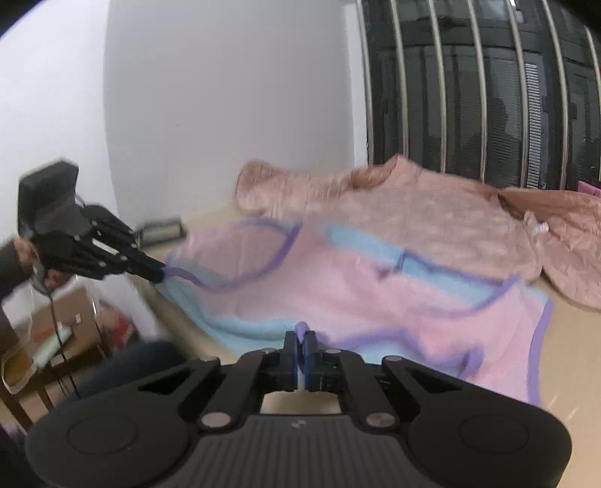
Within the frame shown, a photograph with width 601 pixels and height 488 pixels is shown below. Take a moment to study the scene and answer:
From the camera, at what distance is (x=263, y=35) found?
1.978ft

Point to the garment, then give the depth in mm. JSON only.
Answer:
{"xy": [375, 296], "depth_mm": 273}

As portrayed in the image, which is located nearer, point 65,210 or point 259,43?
point 65,210

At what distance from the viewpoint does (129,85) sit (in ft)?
1.407

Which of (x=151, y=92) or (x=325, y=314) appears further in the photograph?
(x=151, y=92)

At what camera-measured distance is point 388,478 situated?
0.120 ft

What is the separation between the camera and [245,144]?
27.90 inches

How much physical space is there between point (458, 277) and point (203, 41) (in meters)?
0.767

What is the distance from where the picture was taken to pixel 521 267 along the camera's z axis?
293 mm

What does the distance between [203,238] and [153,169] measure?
24.6 centimetres

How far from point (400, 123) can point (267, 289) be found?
0.822m

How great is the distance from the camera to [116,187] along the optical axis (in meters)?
0.500

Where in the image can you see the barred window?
(488, 94)

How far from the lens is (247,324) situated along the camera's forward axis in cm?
23.8

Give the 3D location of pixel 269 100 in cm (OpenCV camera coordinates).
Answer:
(-9.4, -50.8, 70.9)

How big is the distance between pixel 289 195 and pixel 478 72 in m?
0.706

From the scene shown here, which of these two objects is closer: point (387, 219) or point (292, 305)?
point (292, 305)

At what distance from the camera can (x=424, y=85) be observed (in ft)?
2.319

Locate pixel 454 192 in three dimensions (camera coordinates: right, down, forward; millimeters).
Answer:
(445, -234, 705)
